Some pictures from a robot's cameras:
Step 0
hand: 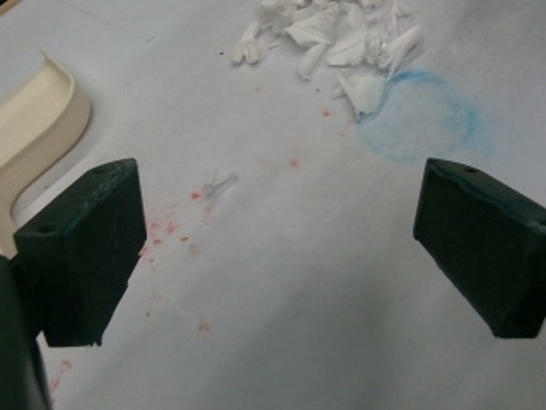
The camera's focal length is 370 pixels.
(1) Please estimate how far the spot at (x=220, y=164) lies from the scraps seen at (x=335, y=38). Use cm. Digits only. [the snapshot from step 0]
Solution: 8.9
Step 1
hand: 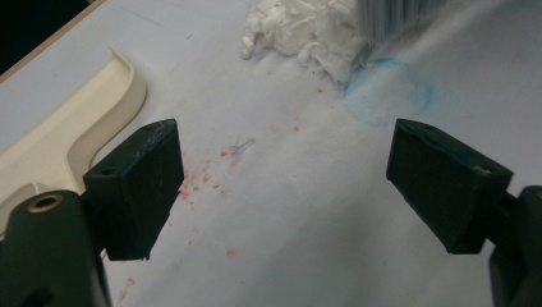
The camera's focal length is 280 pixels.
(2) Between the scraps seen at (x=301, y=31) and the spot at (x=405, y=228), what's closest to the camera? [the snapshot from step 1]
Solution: spot at (x=405, y=228)
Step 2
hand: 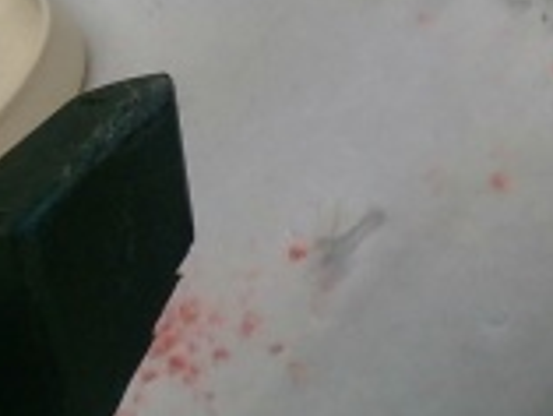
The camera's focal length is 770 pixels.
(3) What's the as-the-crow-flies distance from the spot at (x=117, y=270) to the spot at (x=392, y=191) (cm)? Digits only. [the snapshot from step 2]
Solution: 8.5
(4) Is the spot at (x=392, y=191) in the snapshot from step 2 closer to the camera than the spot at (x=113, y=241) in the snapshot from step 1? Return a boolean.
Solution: false
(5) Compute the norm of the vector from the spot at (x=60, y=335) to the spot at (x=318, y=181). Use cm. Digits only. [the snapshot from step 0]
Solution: 10.6
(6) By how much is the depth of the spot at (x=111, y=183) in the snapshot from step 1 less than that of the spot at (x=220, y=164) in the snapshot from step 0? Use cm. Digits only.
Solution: 10.2
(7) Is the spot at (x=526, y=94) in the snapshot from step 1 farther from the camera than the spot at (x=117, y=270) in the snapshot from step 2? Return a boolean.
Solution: true
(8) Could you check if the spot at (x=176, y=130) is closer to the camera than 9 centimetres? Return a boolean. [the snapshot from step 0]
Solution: false
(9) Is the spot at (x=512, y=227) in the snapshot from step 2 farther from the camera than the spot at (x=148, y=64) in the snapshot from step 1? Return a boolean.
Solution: false
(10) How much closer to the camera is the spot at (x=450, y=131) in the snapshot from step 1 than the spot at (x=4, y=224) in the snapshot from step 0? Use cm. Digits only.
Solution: 4.4
